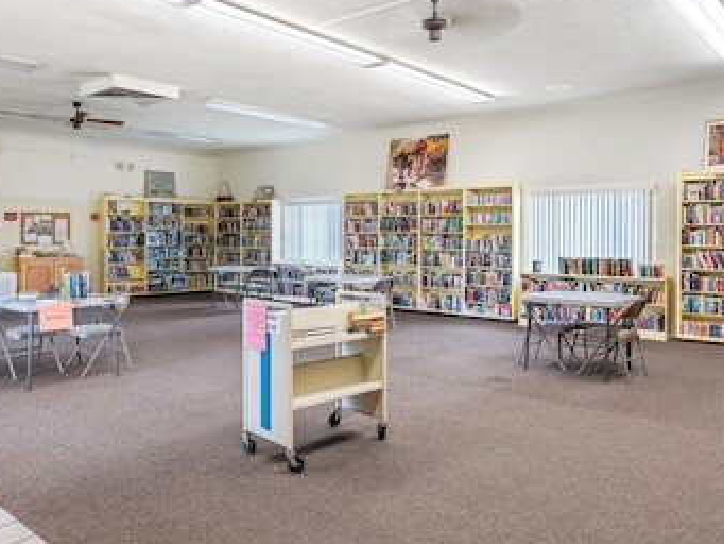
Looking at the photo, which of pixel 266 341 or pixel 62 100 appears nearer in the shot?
pixel 266 341

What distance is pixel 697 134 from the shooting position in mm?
7919

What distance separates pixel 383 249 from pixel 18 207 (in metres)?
6.94

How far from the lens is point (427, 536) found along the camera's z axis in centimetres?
293

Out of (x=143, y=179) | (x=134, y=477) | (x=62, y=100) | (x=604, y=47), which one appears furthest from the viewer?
(x=143, y=179)

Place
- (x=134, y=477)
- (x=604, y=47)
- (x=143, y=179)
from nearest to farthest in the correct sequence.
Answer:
(x=134, y=477), (x=604, y=47), (x=143, y=179)

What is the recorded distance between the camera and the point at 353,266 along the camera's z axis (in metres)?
11.6

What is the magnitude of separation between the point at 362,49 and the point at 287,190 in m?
7.02

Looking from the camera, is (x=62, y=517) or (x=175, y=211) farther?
(x=175, y=211)

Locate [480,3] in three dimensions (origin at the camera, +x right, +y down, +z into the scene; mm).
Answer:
(961, -2189, 4965)

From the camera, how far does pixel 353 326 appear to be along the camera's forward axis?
4.13 m

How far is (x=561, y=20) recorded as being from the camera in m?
5.40

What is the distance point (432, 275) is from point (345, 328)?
21.8 feet

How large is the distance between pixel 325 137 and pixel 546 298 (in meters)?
6.76

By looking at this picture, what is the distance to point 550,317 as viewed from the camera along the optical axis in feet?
29.8

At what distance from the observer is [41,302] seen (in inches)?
222

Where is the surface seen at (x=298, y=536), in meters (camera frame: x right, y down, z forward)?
(-0.30, 1.20, 2.92)

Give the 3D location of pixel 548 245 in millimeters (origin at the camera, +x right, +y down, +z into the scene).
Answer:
(2801, -417, 9460)

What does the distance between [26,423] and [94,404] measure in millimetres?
584

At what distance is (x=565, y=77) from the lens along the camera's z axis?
739cm

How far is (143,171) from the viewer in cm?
1328

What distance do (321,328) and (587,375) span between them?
3.30m

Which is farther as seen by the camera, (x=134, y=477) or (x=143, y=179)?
(x=143, y=179)
